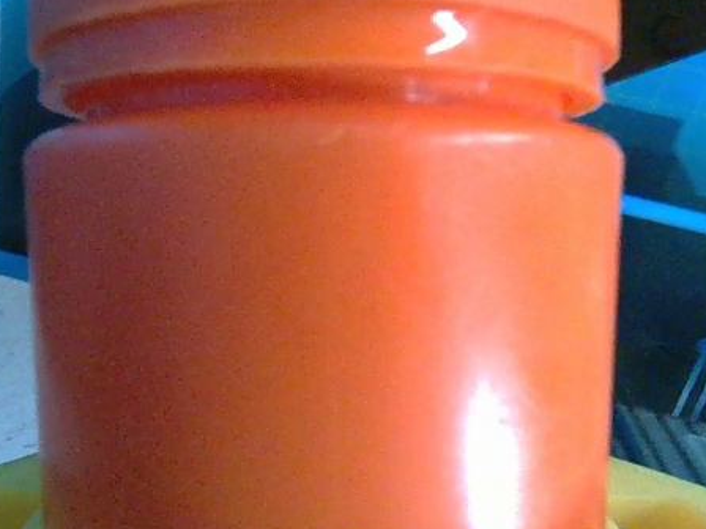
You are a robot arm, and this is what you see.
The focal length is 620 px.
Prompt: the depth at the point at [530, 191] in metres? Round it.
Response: 0.05 metres.

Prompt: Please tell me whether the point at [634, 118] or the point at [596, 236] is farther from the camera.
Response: The point at [634, 118].

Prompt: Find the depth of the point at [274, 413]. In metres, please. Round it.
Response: 0.05 metres.

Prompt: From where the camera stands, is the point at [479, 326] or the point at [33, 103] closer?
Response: The point at [479, 326].

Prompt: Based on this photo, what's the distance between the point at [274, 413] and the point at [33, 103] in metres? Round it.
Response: 0.67 metres.

